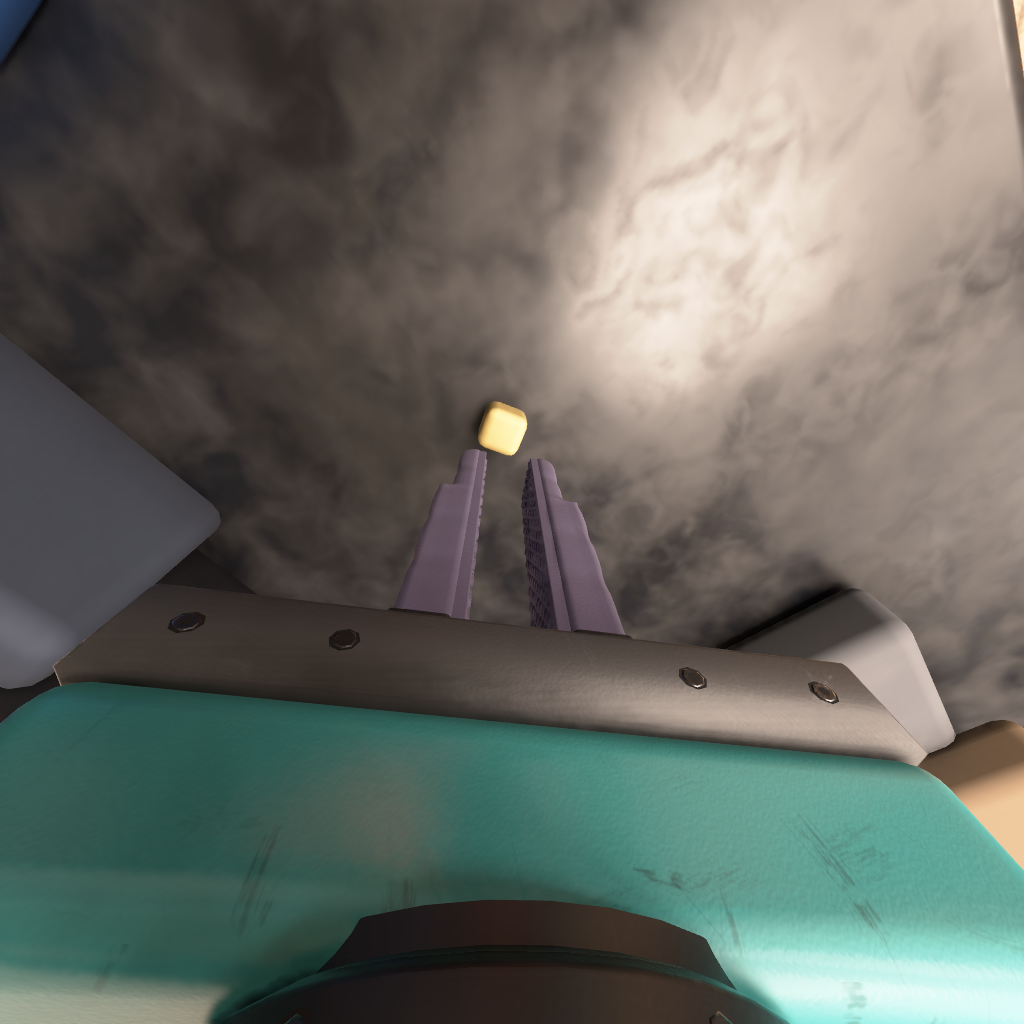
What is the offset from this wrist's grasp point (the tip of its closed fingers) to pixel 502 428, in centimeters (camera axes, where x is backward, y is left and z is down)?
(-4.9, 0.2, -3.3)

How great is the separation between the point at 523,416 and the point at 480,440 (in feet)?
0.098

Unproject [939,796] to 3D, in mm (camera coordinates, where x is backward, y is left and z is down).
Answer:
(-61, -59, 39)

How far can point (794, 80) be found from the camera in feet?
0.684

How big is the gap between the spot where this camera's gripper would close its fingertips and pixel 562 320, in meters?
0.112

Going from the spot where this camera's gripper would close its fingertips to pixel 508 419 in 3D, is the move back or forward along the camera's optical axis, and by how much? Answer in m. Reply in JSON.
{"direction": "forward", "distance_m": 0.048}

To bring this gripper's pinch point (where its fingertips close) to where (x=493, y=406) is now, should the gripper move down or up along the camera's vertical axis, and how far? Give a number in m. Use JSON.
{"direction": "up", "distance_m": 0.046}

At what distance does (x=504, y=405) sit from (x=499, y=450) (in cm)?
2.8

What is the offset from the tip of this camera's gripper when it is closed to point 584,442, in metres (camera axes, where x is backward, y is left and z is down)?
(-0.082, -0.052, -0.030)

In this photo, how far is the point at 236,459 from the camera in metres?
0.288

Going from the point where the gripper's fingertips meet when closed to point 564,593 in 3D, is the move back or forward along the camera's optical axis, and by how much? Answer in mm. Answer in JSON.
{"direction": "back", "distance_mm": 98}

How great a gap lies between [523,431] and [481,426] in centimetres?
2.5

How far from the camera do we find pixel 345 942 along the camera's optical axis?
0.127 ft

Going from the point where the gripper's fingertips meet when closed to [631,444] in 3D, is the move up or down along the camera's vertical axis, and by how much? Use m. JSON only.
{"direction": "up", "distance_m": 0.029}

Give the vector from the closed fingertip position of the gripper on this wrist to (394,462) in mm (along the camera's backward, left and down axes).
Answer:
(-85, 75, -17)

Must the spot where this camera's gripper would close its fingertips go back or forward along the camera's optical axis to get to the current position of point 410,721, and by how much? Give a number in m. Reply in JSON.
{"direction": "back", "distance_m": 0.149}

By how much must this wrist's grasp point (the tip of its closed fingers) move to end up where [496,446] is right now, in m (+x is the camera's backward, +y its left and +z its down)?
(-0.055, 0.006, -0.023)

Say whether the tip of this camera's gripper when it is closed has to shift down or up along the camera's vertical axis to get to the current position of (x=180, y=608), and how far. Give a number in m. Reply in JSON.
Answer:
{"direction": "down", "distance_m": 0.032}

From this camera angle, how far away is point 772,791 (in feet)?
0.188

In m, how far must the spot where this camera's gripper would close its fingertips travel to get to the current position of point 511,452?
0.061
